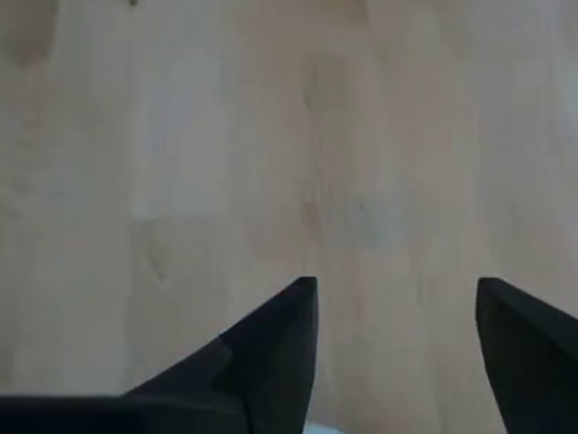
How much more distant from the viewpoint is the spot at (325, 216) than the spot at (273, 326)? Roughly is fine.
With the spot at (273, 326) set to zero depth, the spot at (325, 216) sits at 156 millimeters.
What's the distance between the spot at (577, 353) and the spot at (566, 225)? Roughly is fine.
The distance of the spot at (577, 353) from the spot at (566, 225) is about 204 millimeters.
Could you estimate how far the spot at (372, 189) is from the camera? Roughly is fine.
The distance between the lens and the spot at (372, 189) is 241 millimeters.
Tell me the distance between the camera and the spot at (577, 353). Roughly is fine.
From where the picture was taken, the spot at (577, 353) is about 64 millimeters away.
How far apart are the spot at (475, 143) and the spot at (252, 58) in real space, point to point? Roughly is fine.
The straight-line distance between the spot at (475, 143) and the spot at (252, 58) is 131 millimeters.
